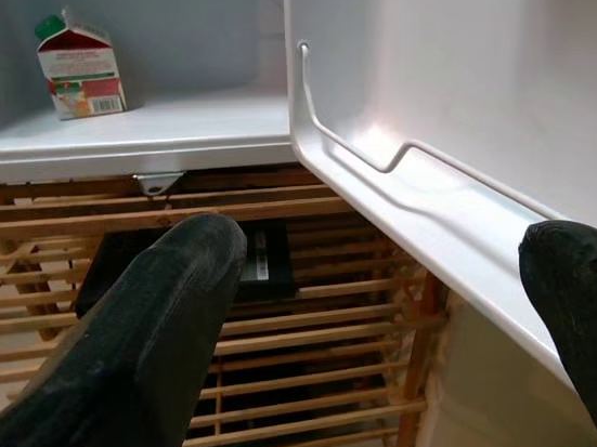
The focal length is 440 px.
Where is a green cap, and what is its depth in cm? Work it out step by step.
Location: (51, 25)
Opposite edges: (36, 34), (61, 19)
Size in pixels = sqrt((61 - 36)^2 + (34 - 19)^2) = 29 px
True size ≈ 2.9 cm
Depth = focal length * true size / size in pixels = 440 * 2.9 / 29 = 44.0 cm
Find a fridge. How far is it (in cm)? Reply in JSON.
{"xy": [478, 92], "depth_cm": 23.5}
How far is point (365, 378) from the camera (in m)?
0.78
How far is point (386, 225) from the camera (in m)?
0.24
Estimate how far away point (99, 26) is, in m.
0.51
